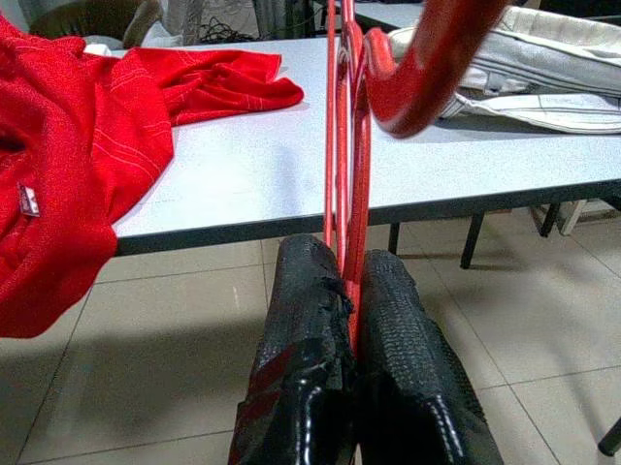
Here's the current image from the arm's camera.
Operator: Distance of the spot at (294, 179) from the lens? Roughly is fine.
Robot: approx. 32 centimetres
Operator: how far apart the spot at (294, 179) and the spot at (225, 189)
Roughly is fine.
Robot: approx. 6 centimetres
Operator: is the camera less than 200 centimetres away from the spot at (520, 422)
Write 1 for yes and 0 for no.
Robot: 1
